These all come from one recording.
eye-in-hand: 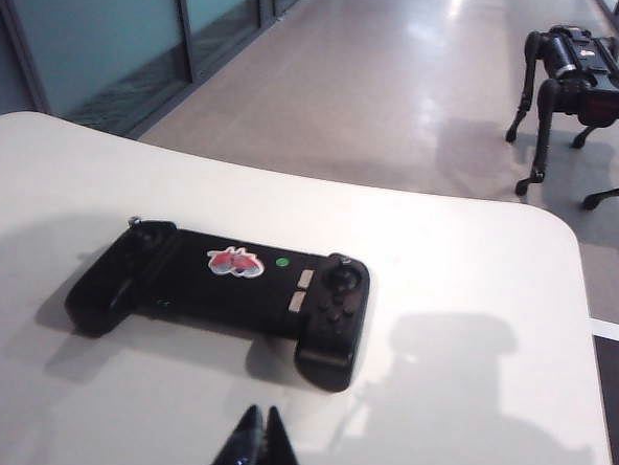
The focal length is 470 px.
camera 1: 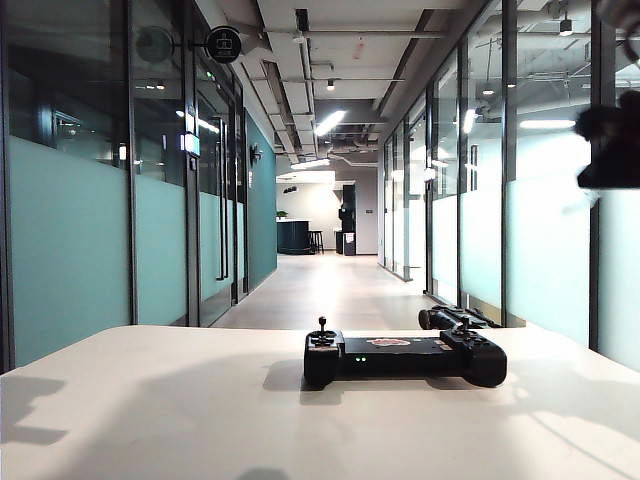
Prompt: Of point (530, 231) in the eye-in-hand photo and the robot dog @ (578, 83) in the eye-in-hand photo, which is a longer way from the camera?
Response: the robot dog @ (578, 83) in the eye-in-hand photo

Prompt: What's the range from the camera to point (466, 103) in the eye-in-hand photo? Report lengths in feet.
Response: around 7.5 feet

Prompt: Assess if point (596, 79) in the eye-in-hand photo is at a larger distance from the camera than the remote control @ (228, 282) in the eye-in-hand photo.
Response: yes

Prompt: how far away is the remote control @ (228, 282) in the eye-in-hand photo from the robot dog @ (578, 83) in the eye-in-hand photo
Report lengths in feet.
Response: around 4.6 feet

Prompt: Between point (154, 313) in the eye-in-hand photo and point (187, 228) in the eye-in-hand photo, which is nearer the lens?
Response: point (154, 313) in the eye-in-hand photo

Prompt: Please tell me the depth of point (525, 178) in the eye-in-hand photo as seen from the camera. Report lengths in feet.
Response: around 5.8 feet

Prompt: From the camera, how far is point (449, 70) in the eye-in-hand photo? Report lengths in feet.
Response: around 8.6 feet

